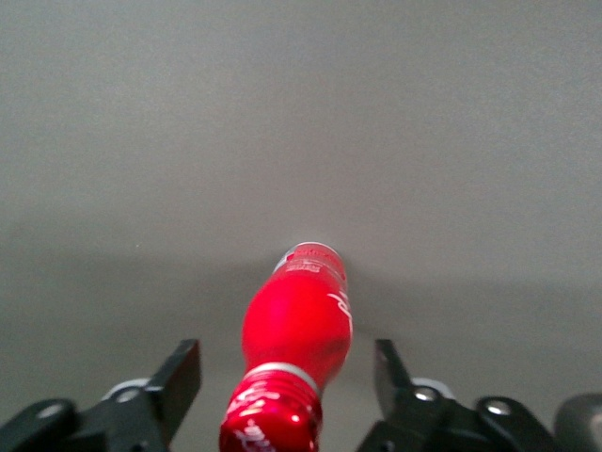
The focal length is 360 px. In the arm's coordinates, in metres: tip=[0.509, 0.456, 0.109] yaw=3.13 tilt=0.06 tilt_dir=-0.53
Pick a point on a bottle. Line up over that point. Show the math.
Bottle: pixel (297, 329)
Spot straight below the gripper: (282, 351)
Error right in the picture ≈ 0.008 m
Error up in the picture ≈ 0.017 m
Picture right, in the arm's axes = (cos(yaw), sin(yaw)) = (cos(3.13), sin(3.13)) = (-1.000, 0.012)
Picture up, in the arm's axes = (-sin(yaw), cos(yaw)) = (-0.012, -1.000)
Move = error right * picture right + error up * picture up = 0.008 * (-1.000, 0.012) + 0.017 * (-0.012, -1.000) = (-0.008, -0.017) m
Target = tip + move = (0.509, 0.456) + (-0.008, -0.017) = (0.501, 0.439) m
Distance to move = sqrt((-0.008)^2 + (-0.017)^2) = 0.019 m
Already lined up (within 0.02 m)? 0.019 < 0.02, so yes
